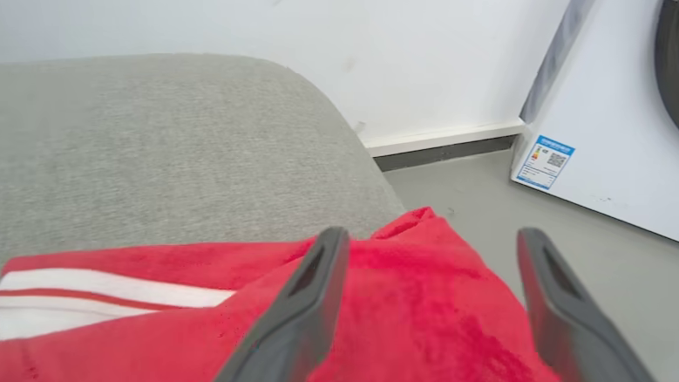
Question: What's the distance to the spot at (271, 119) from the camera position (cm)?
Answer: Approx. 32.1cm

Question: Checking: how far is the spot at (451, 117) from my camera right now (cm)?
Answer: Approx. 77.9cm

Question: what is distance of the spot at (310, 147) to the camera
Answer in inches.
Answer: Approx. 12.0in

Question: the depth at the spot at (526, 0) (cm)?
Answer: Approx. 65.5cm

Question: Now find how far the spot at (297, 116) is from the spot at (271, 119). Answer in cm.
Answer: Approx. 2.3cm

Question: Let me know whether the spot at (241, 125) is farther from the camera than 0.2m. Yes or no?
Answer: Yes

